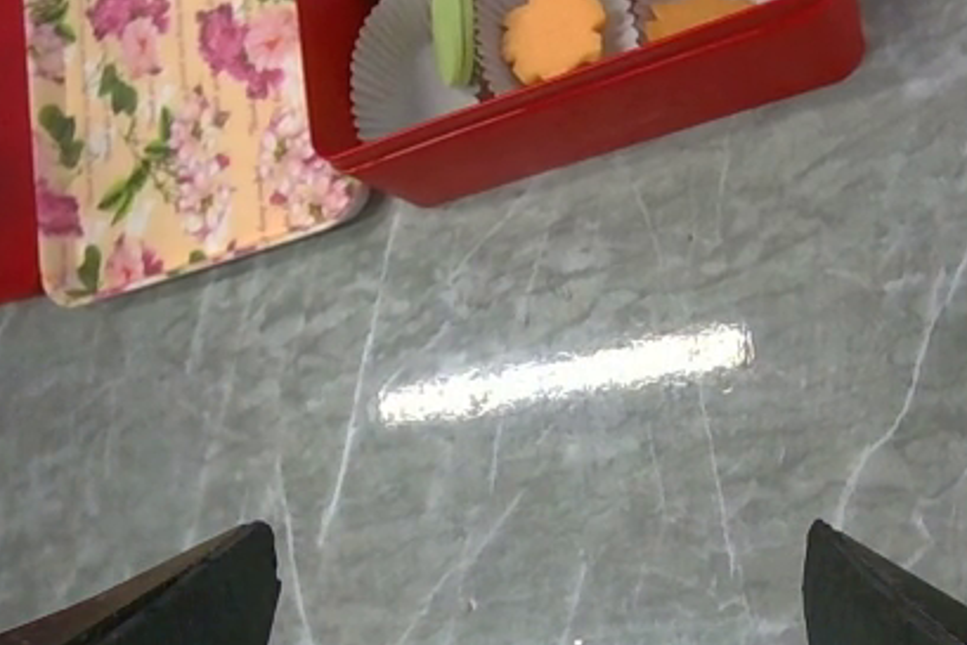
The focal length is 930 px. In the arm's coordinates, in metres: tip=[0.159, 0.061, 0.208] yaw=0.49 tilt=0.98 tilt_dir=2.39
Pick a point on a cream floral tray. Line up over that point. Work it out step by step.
Cream floral tray: at (178, 166)
Spot straight below the gripper: (808, 500)
Offset right in the image ≈ -0.311 m
Offset up in the image ≈ 0.163 m
Image right, in the arm's axes = (cos(yaw), sin(yaw)) = (cos(0.49), sin(0.49)) = (0.882, 0.471)
Image up, in the arm's axes = (-sin(yaw), cos(yaw)) = (-0.471, 0.882)
Move = offset right · image right + offset up · image up = -0.311 · (0.882, 0.471) + 0.163 · (-0.471, 0.882) = (-0.351, -0.003) m
Goal = tip + move = (0.159, 0.061) + (-0.351, -0.003) = (-0.192, 0.058) m
Distance to move = √((-0.351)² + (-0.003)²) = 0.351 m
Lined up before the move (within 0.02 m)? 0.351 ≥ 0.02, so no
